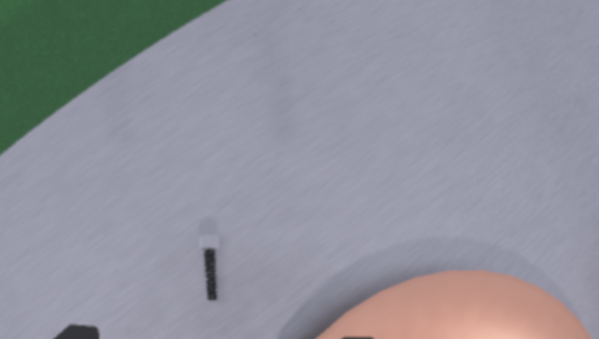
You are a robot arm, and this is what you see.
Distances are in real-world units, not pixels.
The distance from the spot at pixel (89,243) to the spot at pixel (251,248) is eight centimetres.
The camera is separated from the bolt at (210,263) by twenty-one centimetres.
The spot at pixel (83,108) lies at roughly twenty-three centimetres from the camera.
